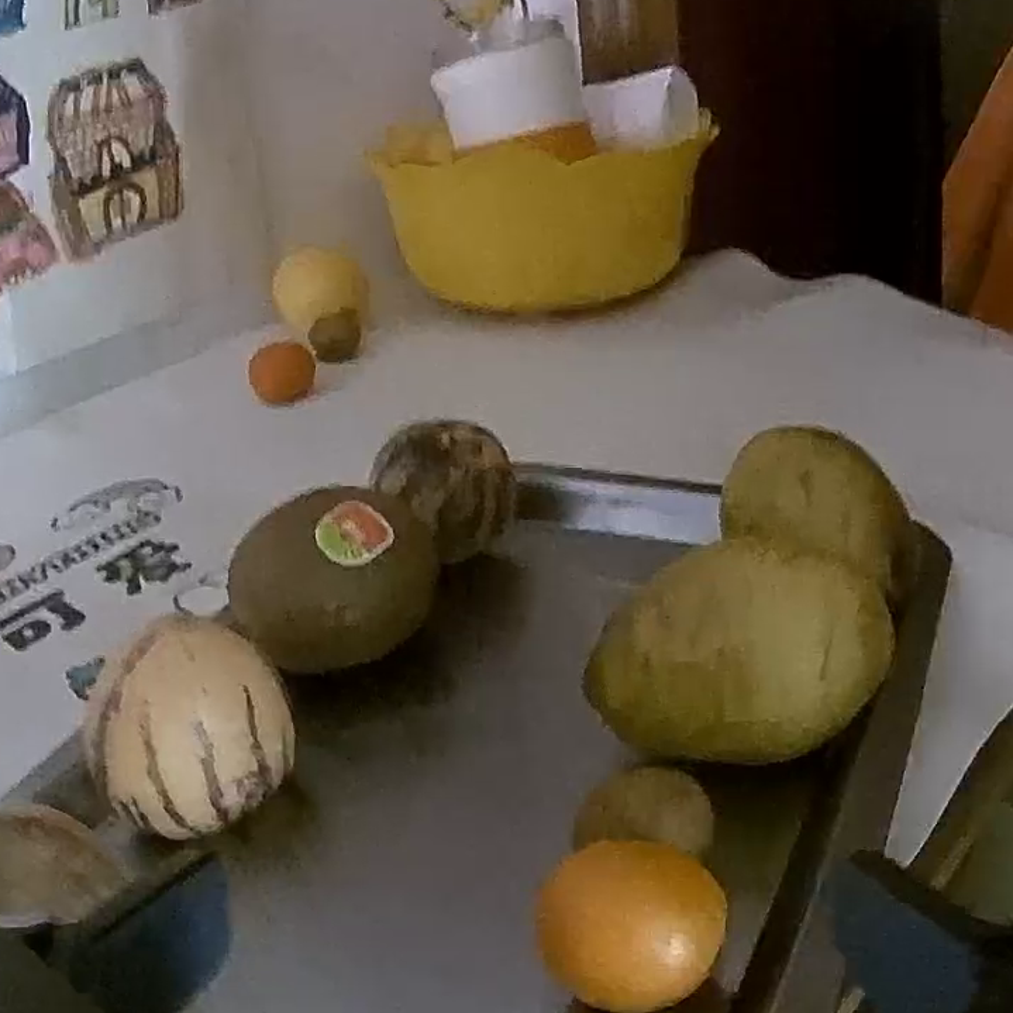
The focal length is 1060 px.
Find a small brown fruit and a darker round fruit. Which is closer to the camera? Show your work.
Small brown fruit: pixel (645, 810), depth ~ 21.1 cm
Darker round fruit: pixel (447, 485), depth ~ 33.0 cm
Depths: 21.1 < 33.0
Answer: small brown fruit
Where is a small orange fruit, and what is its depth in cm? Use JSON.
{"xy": [279, 371], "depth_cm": 50.3}
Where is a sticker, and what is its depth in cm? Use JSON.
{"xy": [358, 531], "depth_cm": 28.8}
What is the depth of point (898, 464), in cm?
40.0
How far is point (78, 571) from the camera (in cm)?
38.2
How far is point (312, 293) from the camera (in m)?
0.57
